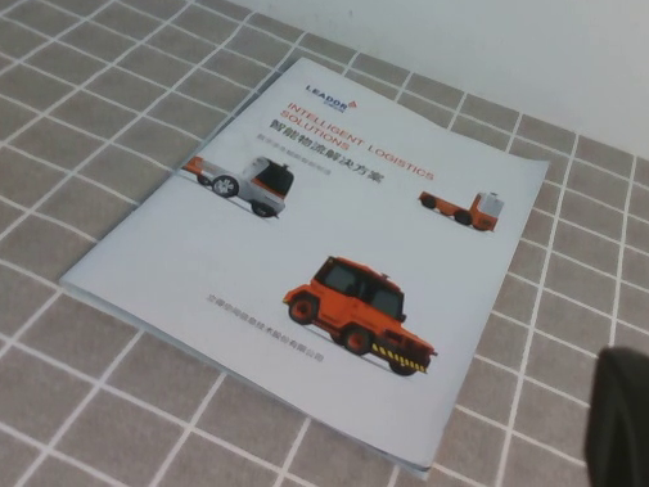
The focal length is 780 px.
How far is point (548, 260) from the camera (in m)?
0.532
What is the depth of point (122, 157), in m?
0.508
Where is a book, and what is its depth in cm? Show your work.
Position in the image: (318, 248)
Edge pixels: (183, 163), (486, 321)
Apparent size = sqrt((486 - 183)**2 + (321 - 163)**2) = 342 px
Actual size ~ 21.9 cm
Depth = focal length * actual size / apparent size = 780 * 21.9 / 342 = 49.9 cm
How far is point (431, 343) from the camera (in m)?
0.449
